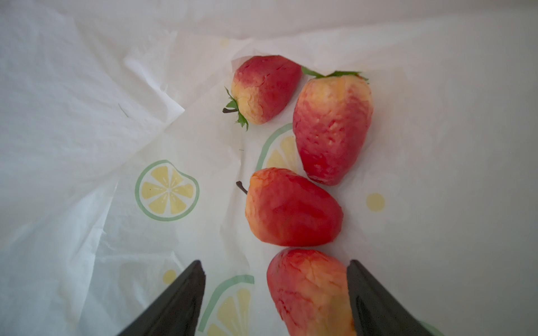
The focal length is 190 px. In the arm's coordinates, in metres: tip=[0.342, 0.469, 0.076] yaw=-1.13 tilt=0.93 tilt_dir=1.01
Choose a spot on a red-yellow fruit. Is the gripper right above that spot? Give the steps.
Red-yellow fruit: pixel (294, 215)
Going straight down, the gripper lands at: (298, 264)
Offset right in the picture ≈ -0.003 m
Offset up in the picture ≈ 0.028 m
Picture right, in the arm's axes = (cos(yaw), sin(yaw)) = (cos(-1.13), sin(-1.13)) = (0.427, -0.904)
Picture up, in the arm's axes = (-sin(yaw), cos(yaw)) = (0.904, 0.427)
Move = offset right × picture right + offset up × picture up = -0.003 × (0.427, -0.904) + 0.028 × (0.904, 0.427) = (0.024, 0.015) m
New position = tip + move = (0.342, 0.469) + (0.024, 0.015) = (0.366, 0.484) m
Length of the move = √(0.024² + 0.015²) = 0.028 m
Lined up (within 0.02 m)? 0.028 ≥ 0.02, so no
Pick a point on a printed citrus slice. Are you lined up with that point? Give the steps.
Printed citrus slice: pixel (225, 317)
Going straight down, the gripper lands at: (298, 264)
Offset right in the picture ≈ -0.091 m
Offset up in the picture ≈ -0.058 m
Picture right, in the arm's axes = (cos(yaw), sin(yaw)) = (cos(-1.13), sin(-1.13)) = (0.427, -0.904)
Picture up, in the arm's axes = (-sin(yaw), cos(yaw)) = (0.904, 0.427)
Move = offset right × picture right + offset up × picture up = -0.091 × (0.427, -0.904) + (-0.058) × (0.904, 0.427) = (-0.091, 0.057) m
New position = tip + move = (0.342, 0.469) + (-0.091, 0.057) = (0.251, 0.526) m
Length of the move = √((-0.091)² + 0.057²) = 0.107 m
Lined up (within 0.02 m)? 0.107 ≥ 0.02, so no
